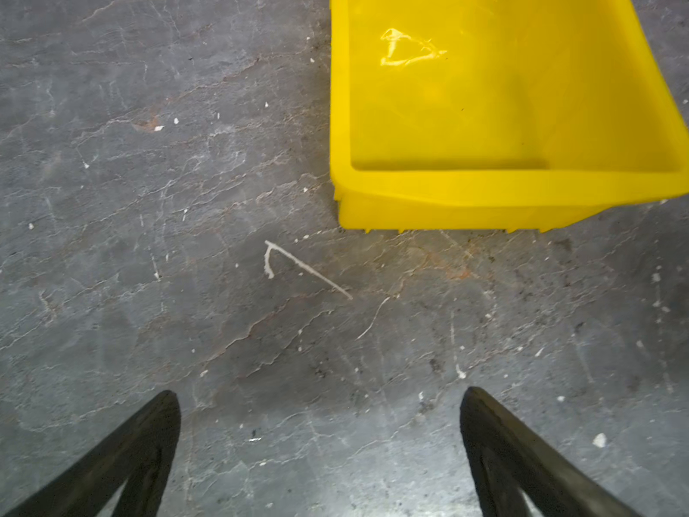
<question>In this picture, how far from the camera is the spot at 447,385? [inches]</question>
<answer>7.4 inches</answer>
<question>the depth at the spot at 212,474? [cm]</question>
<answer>16.5 centimetres</answer>
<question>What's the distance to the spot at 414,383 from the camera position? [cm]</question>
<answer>18.7 centimetres</answer>
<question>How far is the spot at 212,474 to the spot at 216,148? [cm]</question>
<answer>20.6 centimetres</answer>
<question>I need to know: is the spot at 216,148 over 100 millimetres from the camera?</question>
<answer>yep</answer>
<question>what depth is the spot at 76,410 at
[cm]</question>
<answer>16.6 centimetres</answer>
